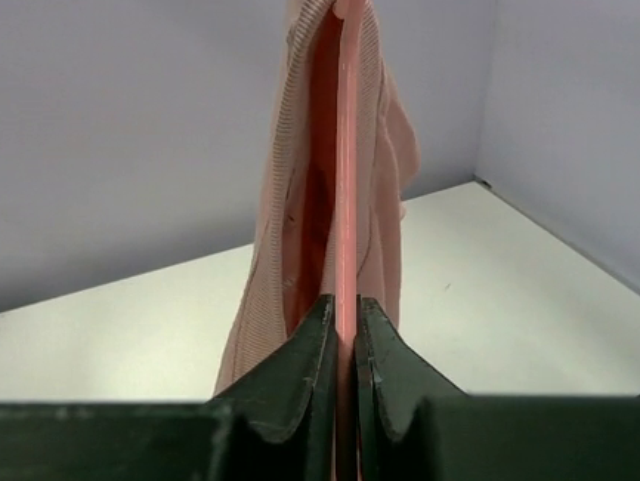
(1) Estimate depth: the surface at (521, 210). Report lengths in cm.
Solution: Measured from the camera, the surface at (521, 210) is 86.2 centimetres away.
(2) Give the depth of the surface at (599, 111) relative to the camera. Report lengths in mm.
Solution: From the viewpoint of this photo, the surface at (599, 111) is 693 millimetres away.
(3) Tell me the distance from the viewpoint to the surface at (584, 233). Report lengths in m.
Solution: Relative to the camera, the surface at (584, 233) sits at a depth of 0.765 metres.
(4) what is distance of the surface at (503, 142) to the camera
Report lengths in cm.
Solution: The distance between the lens and the surface at (503, 142) is 86.5 centimetres.
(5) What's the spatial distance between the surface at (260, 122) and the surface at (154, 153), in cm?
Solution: The 3D distance between the surface at (260, 122) and the surface at (154, 153) comes to 13.5 centimetres.
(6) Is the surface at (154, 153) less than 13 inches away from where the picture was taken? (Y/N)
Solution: N
